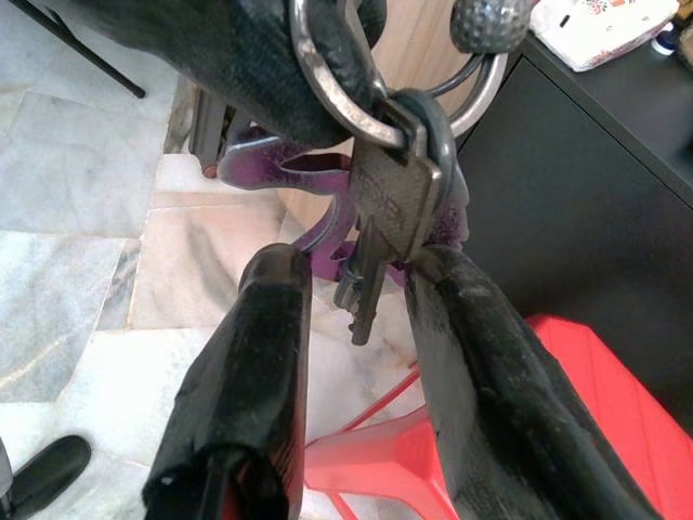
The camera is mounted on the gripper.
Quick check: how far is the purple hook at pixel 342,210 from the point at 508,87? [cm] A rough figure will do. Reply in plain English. The purple hook at pixel 342,210 and the point at 508,87 are 52 centimeters apart.
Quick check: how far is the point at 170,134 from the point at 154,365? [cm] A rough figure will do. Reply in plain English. The point at 170,134 and the point at 154,365 are 53 centimeters apart.
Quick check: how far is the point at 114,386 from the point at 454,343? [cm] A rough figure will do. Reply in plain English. The point at 114,386 and the point at 454,343 are 80 centimeters apart.
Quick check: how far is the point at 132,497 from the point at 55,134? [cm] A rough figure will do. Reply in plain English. The point at 132,497 and the point at 55,134 are 76 centimeters apart.
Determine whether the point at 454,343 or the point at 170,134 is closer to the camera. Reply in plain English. In the depth comparison of the point at 454,343 and the point at 170,134, the closer one is the point at 454,343.
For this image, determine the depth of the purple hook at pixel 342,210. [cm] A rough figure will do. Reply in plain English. Looking through the camera, the purple hook at pixel 342,210 is about 11 centimeters away.
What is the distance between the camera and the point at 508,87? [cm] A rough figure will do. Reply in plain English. In this image, the depth of the point at 508,87 is roughly 54 centimeters.
